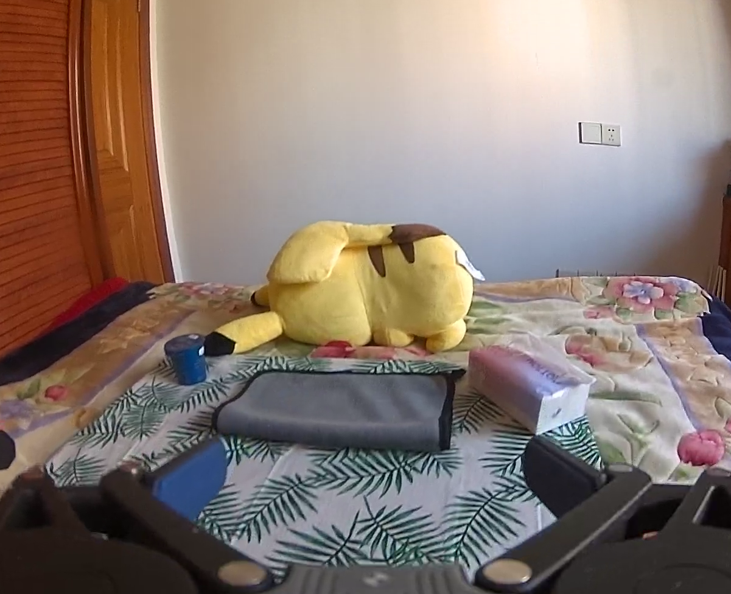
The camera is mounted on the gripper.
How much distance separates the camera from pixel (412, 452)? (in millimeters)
It's 471mm away.
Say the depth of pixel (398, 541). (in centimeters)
Its depth is about 34.7cm.
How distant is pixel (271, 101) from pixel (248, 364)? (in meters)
Looks like 1.379m.
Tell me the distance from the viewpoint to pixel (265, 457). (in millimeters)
Somewhere near 475mm.
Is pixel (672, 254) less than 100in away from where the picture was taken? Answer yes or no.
Yes
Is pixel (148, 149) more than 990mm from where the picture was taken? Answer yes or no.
Yes
